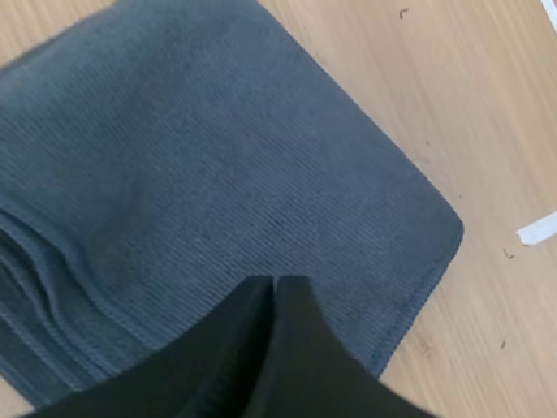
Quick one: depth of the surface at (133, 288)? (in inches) approximately 7.8 in
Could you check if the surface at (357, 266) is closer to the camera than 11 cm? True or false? false
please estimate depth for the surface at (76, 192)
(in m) approximately 0.185 m
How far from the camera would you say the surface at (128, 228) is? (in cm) approximately 19.8 cm
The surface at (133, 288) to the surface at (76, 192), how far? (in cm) approximately 4.1 cm
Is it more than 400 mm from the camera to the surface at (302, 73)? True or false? false
